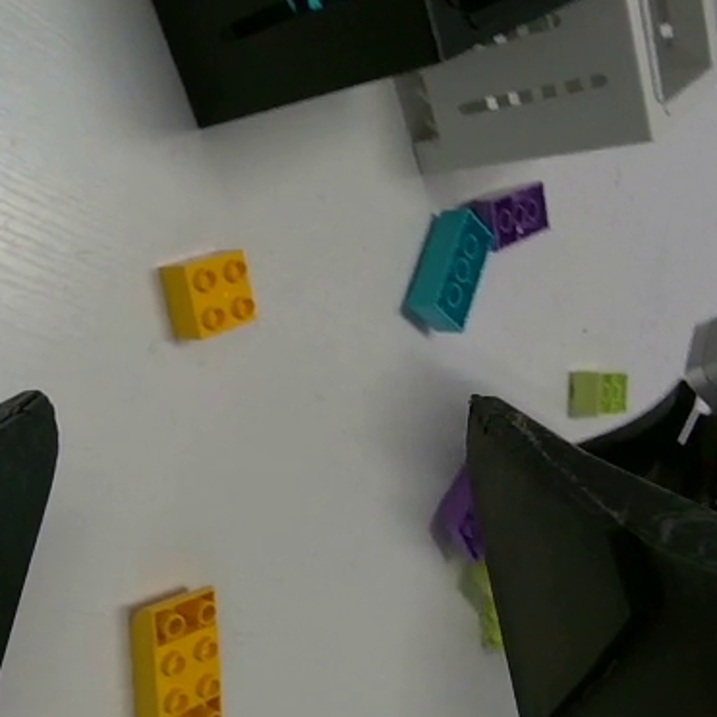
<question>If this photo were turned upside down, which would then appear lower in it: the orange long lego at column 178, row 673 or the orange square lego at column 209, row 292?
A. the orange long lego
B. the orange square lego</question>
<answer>B</answer>
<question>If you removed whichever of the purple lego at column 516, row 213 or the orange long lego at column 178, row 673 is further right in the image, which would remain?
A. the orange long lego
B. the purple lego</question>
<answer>A</answer>
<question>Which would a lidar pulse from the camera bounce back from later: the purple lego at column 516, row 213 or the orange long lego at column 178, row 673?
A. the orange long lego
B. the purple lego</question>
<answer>B</answer>
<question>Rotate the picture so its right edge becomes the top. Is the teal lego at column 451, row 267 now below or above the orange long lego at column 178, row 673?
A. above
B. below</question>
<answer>A</answer>
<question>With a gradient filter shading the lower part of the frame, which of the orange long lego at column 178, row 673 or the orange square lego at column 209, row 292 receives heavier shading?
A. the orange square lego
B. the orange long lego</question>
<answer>B</answer>
